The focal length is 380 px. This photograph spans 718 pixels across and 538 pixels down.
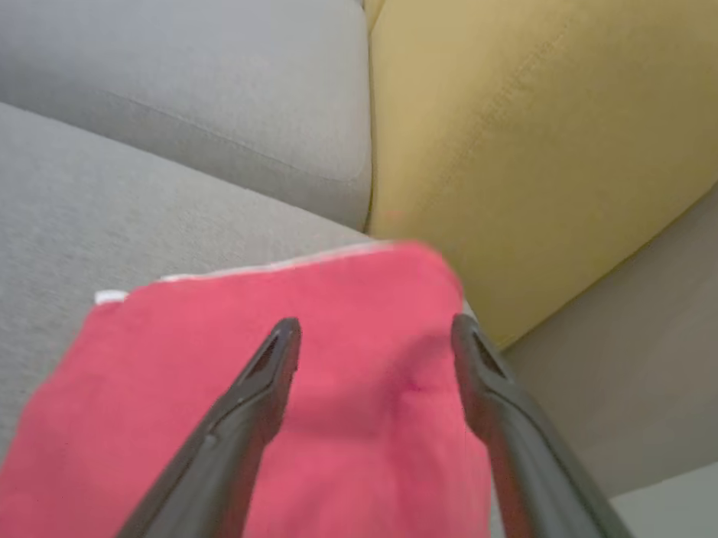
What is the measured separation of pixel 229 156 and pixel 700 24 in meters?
0.47

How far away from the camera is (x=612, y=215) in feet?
1.42

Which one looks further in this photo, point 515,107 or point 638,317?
point 638,317

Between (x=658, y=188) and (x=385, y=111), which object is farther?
(x=385, y=111)

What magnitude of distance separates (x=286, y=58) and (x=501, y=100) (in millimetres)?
378

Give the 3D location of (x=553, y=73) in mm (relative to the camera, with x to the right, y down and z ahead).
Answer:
(178, -178, 347)

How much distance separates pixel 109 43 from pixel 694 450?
0.90 meters

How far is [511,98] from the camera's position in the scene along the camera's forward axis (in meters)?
0.37

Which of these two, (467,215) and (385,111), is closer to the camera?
(467,215)

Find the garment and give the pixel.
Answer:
(147, 389)

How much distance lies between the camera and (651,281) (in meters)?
0.46

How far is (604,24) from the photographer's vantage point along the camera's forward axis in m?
0.33

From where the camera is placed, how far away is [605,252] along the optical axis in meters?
0.47

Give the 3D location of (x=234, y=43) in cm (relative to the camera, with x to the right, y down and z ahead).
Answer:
(-17.1, -31.1, 54.2)

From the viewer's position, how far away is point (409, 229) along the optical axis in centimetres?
47.8

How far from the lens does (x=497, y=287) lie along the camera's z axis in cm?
51.3

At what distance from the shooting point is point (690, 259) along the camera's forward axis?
431mm

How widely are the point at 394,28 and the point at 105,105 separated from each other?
646mm
